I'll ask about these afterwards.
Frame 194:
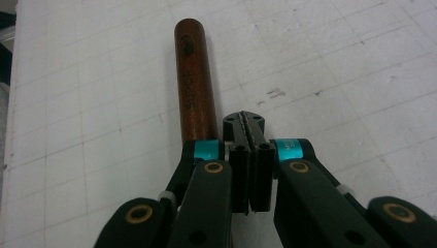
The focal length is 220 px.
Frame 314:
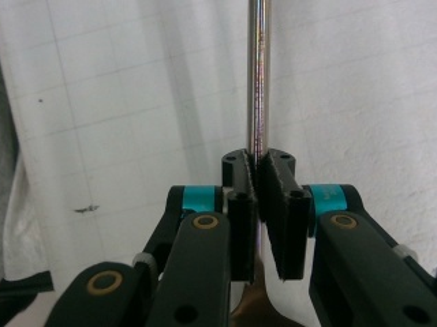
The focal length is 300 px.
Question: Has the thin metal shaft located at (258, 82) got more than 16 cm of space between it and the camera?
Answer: No.

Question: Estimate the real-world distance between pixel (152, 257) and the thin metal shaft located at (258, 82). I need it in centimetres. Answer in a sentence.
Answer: The distance separating pixel (152, 257) and the thin metal shaft located at (258, 82) is roughly 6.4 cm.

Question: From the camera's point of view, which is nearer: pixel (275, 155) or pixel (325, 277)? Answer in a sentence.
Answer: Of the two, pixel (275, 155) and pixel (325, 277), the one nearest the camera is pixel (325, 277).

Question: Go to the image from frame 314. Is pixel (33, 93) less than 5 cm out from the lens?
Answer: No.

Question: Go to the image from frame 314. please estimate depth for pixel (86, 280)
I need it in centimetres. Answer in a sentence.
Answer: The estimated depth of pixel (86, 280) from the camera is 5.6 cm.

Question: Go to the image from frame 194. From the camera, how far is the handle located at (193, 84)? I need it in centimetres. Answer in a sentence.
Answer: From the lens, the handle located at (193, 84) is about 9.7 cm away.

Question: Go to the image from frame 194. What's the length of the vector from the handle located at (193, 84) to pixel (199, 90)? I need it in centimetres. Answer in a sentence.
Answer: The segment joining the handle located at (193, 84) and pixel (199, 90) has a length of 0.4 cm.

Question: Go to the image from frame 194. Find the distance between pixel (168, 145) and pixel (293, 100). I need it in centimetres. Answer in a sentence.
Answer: The 3D distance between pixel (168, 145) and pixel (293, 100) comes to 6.8 cm.

